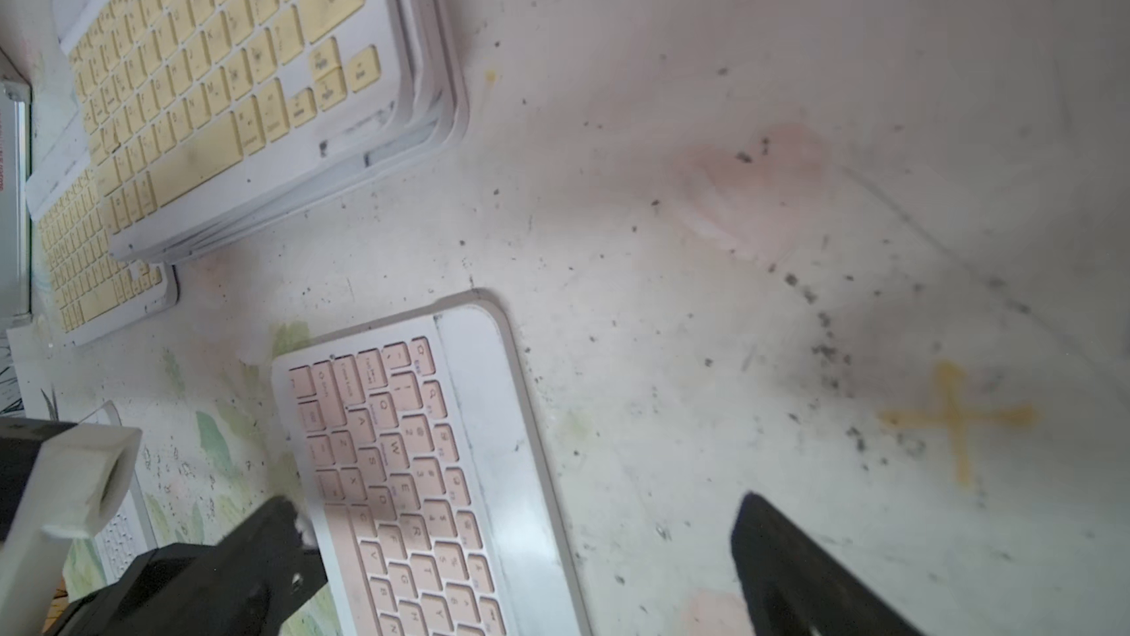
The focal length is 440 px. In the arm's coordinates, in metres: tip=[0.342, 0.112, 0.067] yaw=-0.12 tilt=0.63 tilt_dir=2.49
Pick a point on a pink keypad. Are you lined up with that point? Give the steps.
Pink keypad: pixel (426, 466)
Where the gripper would land if lowered vertically: (612, 403)
Error right in the image ≈ -0.082 m
Error up in the image ≈ -0.048 m
Image right, in the arm's axes = (cos(yaw), sin(yaw)) = (cos(-0.12), sin(-0.12)) = (0.993, -0.120)
Image up, in the arm's axes = (-sin(yaw), cos(yaw)) = (0.120, 0.993)
Move = error right · image right + error up · image up = -0.082 · (0.993, -0.120) + (-0.048) · (0.120, 0.993) = (-0.087, -0.038) m
Goal = tip + move = (0.342, 0.112) + (-0.087, -0.038) = (0.255, 0.074) m
Distance to move = √((-0.087)² + (-0.038)²) = 0.095 m
Lined up (within 0.02 m)? 0.095 ≥ 0.02, so no
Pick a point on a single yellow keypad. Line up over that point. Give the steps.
Single yellow keypad: pixel (89, 272)
Where the gripper would land if lowered vertically: (612, 403)
Error right in the image ≈ -0.424 m
Error up in the image ≈ -0.001 m
Image right, in the arm's axes = (cos(yaw), sin(yaw)) = (cos(-0.12), sin(-0.12)) = (0.993, -0.120)
Image up, in the arm's axes = (-sin(yaw), cos(yaw)) = (0.120, 0.993)
Move = error right · image right + error up · image up = -0.424 · (0.993, -0.120) + (-0.001) · (0.120, 0.993) = (-0.421, 0.050) m
Goal = tip + move = (0.342, 0.112) + (-0.421, 0.050) = (-0.079, 0.162) m
Distance to move = √((-0.421)² + 0.050²) = 0.424 m
Lined up before moving (within 0.02 m)? 0.424 ≥ 0.02, so no
